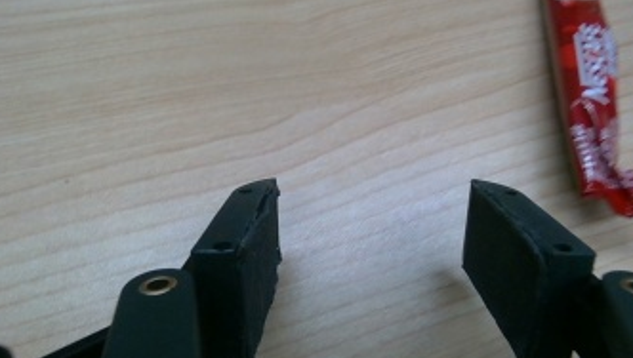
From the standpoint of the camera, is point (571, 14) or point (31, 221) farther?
point (571, 14)

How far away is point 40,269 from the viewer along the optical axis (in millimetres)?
115

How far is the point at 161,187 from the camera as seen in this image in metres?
0.13

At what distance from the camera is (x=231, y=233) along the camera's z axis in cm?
7.4

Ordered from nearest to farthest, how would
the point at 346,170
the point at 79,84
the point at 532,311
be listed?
the point at 532,311, the point at 346,170, the point at 79,84

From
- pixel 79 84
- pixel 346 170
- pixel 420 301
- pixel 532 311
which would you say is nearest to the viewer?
pixel 532 311

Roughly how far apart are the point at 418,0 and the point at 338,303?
136 millimetres

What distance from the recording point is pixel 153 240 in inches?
4.70

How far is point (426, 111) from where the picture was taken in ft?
0.47

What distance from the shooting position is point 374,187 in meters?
0.13

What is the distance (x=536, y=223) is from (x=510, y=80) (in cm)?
9.5

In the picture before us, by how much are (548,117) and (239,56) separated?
4.53 inches

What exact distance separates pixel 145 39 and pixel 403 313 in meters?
0.14

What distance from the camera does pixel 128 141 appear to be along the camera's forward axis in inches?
5.47

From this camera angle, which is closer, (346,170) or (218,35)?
(346,170)

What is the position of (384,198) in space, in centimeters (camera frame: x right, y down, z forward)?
(2.1, 0.6, 12.5)

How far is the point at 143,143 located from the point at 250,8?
77 mm

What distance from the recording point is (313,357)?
10.1 cm

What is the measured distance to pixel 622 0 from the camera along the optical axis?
0.18 m

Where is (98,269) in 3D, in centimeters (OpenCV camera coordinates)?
(-6.0, 2.5, 11.5)

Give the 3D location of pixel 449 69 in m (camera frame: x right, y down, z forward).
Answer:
(0.050, -0.041, 0.155)

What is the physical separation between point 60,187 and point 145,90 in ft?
0.15

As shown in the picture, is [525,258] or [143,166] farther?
[143,166]
